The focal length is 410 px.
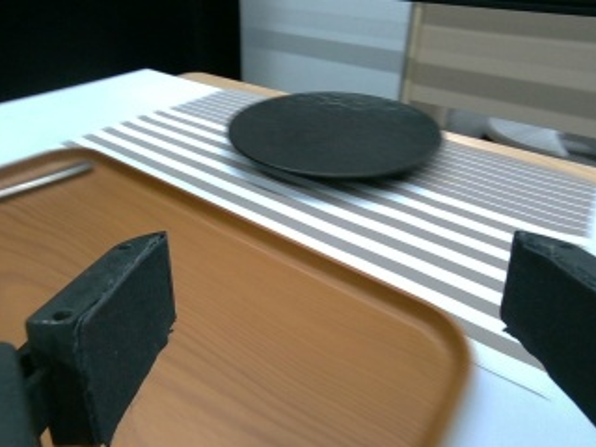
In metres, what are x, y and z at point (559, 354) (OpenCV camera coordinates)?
(0.050, 0.025, 0.076)

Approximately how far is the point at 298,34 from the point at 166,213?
1.45 m

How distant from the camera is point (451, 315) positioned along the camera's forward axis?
225 mm

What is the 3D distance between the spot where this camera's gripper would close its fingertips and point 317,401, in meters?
0.10

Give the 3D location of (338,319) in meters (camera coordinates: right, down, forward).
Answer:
(0.022, 0.052, 0.218)

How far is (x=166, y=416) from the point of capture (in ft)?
0.56

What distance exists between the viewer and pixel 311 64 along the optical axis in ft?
5.21

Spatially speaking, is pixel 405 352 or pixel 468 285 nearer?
pixel 405 352

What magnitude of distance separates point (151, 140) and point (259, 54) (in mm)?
1422

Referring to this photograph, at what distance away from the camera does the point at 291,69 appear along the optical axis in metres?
1.65

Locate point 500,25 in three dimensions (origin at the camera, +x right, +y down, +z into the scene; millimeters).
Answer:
(606, -595, 1197)

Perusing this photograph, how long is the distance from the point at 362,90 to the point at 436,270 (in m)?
1.39

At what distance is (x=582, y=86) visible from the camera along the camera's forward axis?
115.7cm

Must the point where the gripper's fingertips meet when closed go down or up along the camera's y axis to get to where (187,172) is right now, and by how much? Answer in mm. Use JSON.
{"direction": "up", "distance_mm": 52}

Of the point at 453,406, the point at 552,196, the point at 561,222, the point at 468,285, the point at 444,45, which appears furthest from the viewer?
the point at 444,45

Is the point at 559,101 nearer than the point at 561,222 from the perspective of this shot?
No

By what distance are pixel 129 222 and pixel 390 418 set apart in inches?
8.51

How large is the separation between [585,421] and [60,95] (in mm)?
626

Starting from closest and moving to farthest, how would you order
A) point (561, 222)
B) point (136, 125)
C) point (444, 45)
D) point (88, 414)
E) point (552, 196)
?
point (88, 414) → point (561, 222) → point (552, 196) → point (136, 125) → point (444, 45)

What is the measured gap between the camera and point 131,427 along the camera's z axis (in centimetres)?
16.8

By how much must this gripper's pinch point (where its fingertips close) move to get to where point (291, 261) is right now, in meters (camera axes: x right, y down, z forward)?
(-0.014, 0.018, 0.144)

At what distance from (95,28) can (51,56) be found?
148 millimetres

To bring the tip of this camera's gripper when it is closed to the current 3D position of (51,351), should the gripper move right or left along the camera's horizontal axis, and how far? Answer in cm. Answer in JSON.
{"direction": "left", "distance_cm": 4.6}

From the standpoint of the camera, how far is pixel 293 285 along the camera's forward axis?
0.785ft

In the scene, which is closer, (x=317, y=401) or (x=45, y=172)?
(x=317, y=401)

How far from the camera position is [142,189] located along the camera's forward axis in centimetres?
32.9

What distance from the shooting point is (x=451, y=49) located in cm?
130.7
